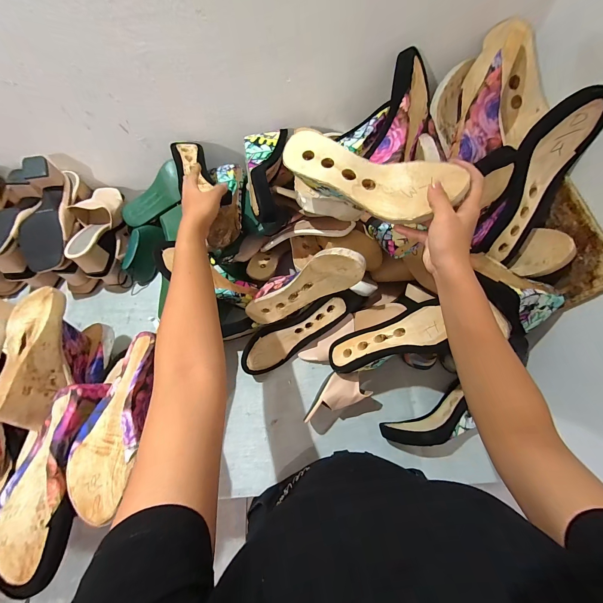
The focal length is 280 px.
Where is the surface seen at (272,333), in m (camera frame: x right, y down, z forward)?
(-0.058, 0.063, 0.557)

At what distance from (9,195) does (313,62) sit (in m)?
0.757

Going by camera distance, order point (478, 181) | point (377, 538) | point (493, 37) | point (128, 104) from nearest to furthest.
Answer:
point (478, 181) < point (377, 538) < point (493, 37) < point (128, 104)

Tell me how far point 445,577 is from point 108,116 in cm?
94.2

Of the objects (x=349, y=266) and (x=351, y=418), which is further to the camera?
(x=351, y=418)

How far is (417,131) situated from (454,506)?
584mm

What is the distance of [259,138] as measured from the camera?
1.844ft

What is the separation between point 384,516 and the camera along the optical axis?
404mm

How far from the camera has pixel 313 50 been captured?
0.513m

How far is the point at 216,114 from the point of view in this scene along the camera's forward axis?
0.559 m

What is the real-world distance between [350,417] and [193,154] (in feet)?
2.031

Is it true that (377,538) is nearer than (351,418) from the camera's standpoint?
Yes

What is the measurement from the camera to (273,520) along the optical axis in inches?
15.18

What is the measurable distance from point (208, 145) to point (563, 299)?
0.722 meters

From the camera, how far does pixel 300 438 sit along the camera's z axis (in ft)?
1.787

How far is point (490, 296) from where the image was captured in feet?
1.279

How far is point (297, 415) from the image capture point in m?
0.557

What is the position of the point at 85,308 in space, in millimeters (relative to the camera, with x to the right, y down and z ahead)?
(-528, 18, 682)

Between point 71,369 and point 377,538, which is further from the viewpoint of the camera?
point 71,369

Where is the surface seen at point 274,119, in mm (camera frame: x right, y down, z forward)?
(-57, -382, 585)

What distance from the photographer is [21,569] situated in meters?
0.300

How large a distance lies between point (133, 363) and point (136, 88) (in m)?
0.509

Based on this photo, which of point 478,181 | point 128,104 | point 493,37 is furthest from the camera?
point 128,104
